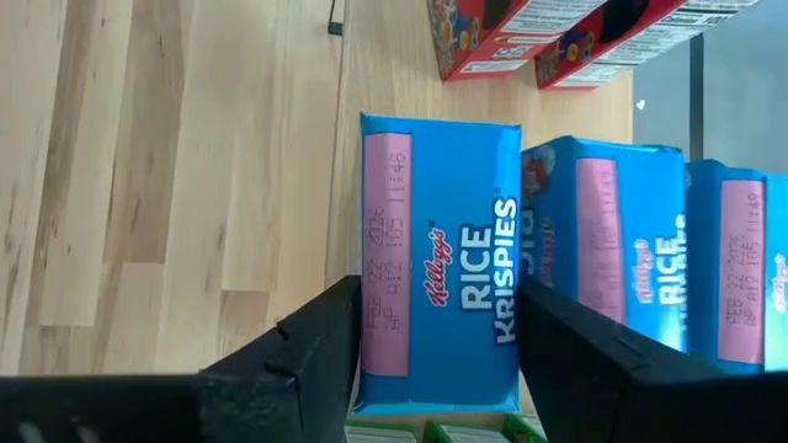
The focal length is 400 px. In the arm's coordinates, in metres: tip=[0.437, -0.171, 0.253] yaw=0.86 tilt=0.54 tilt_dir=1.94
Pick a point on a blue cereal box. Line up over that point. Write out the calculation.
Blue cereal box: pixel (440, 266)
Spot straight below the gripper: (440, 289)
Gap right in the picture ≈ -0.007 m
Gap up in the picture ≈ 0.006 m
Picture right, in the arm's axes = (cos(yaw), sin(yaw)) = (cos(0.86), sin(0.86)) = (0.652, 0.758)
Picture up, in the arm's axes = (-sin(yaw), cos(yaw)) = (-0.758, 0.652)
Move = gap right × picture right + gap up × picture up = -0.007 × (0.652, 0.758) + 0.006 × (-0.758, 0.652) = (-0.009, -0.001) m
Goal = tip + move = (0.437, -0.171) + (-0.009, -0.001) = (0.428, -0.172) m
Length of the move = √((-0.009)² + (-0.001)²) = 0.009 m
Lined up before moving (within 0.02 m)? 0.009 < 0.02, so yes
